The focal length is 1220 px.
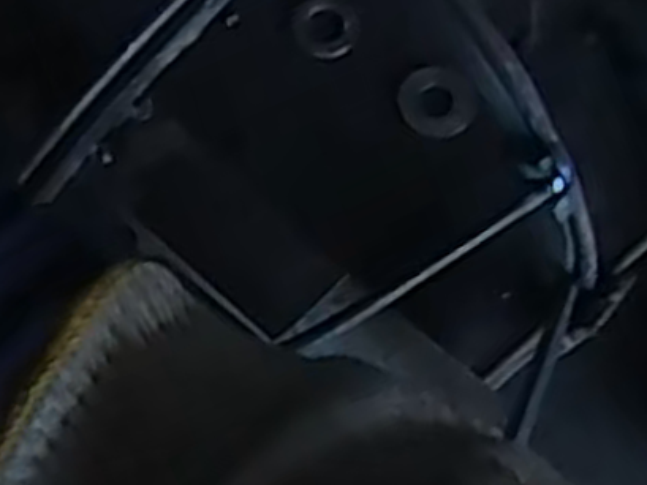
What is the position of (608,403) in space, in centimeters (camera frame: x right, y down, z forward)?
(9.5, 5.4, 41.1)

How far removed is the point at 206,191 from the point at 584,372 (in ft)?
0.52

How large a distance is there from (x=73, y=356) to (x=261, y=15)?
238mm

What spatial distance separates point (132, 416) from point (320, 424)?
3.8cm

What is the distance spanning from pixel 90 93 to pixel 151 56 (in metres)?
0.02

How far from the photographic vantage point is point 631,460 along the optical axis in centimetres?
40.4

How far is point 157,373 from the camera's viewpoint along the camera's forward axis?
0.24 metres

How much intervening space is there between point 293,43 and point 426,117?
56 millimetres

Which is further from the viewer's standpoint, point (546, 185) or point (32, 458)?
point (546, 185)

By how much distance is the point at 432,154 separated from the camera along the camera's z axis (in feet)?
1.40

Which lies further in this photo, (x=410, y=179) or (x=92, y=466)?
(x=410, y=179)

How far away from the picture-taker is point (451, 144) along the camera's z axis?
0.43m

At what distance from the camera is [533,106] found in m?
0.34

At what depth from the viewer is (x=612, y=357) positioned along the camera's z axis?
1.381 ft

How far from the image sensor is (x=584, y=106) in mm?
437

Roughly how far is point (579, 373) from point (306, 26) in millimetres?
157

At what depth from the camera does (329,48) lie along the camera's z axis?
44.5cm

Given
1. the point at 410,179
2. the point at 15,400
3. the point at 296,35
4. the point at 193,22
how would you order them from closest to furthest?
the point at 15,400
the point at 193,22
the point at 410,179
the point at 296,35

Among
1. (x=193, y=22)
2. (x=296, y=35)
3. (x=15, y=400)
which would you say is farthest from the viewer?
(x=296, y=35)

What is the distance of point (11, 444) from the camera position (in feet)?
0.77

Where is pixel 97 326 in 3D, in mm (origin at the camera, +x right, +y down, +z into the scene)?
(-45, 17, 243)

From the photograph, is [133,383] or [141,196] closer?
[133,383]

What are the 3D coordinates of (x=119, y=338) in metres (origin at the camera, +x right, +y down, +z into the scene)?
(-0.041, 0.019, 0.246)
